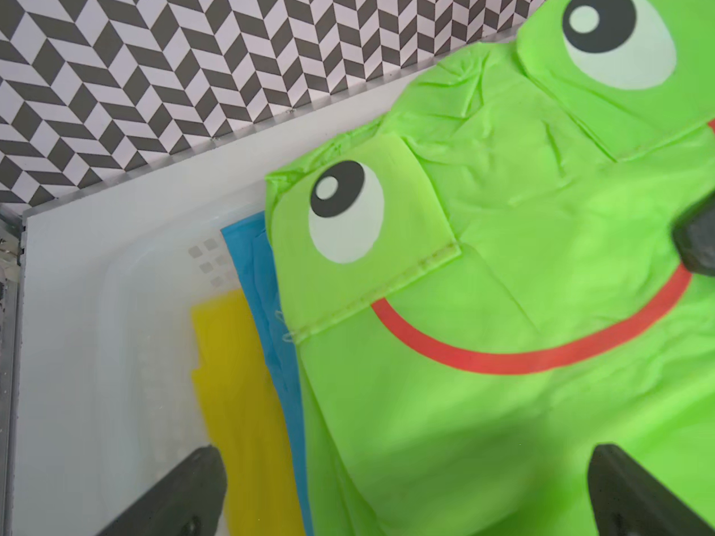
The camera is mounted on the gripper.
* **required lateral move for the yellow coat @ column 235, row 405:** left
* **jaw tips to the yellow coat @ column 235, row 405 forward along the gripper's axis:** 133 mm
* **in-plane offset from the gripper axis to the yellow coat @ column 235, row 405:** left by 102 mm, down by 149 mm
